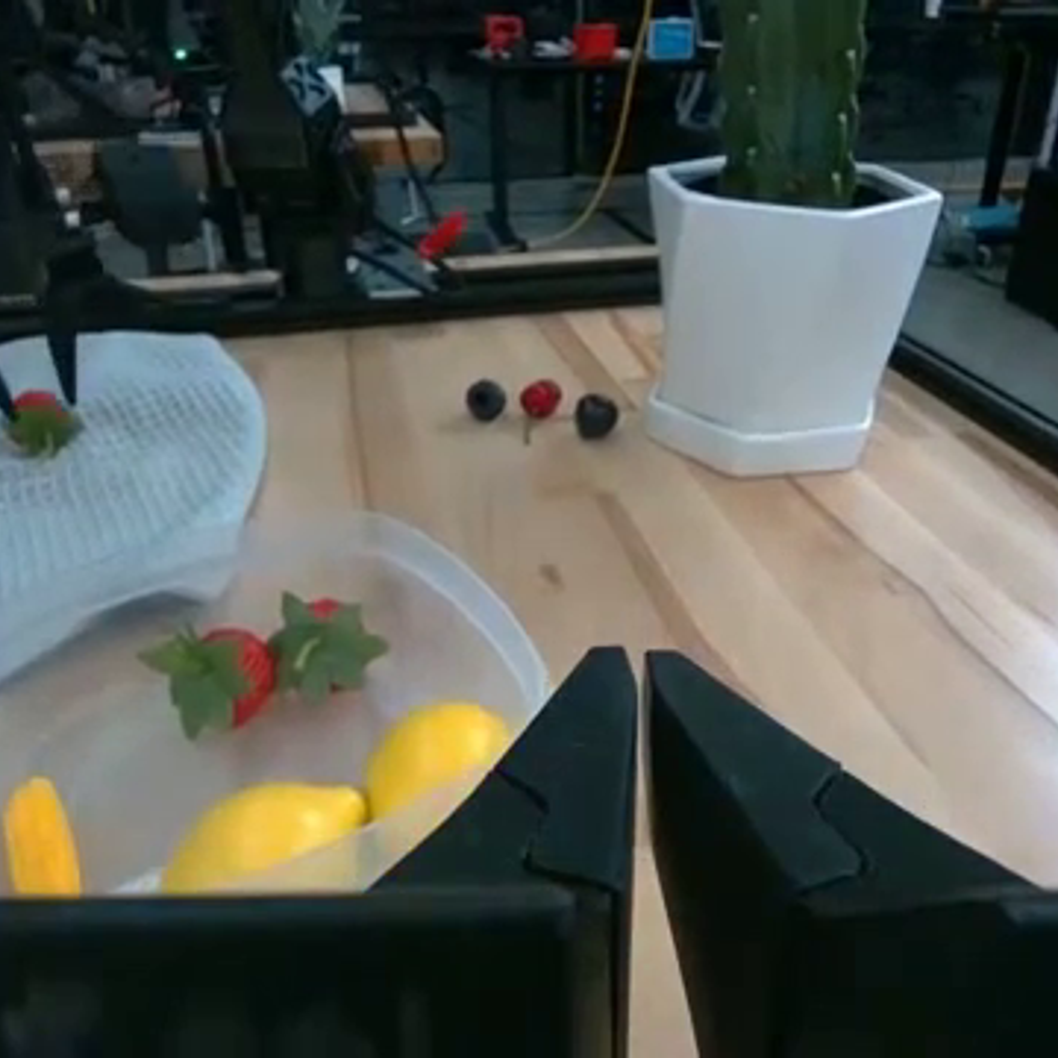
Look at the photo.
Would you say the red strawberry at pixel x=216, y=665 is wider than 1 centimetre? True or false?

true

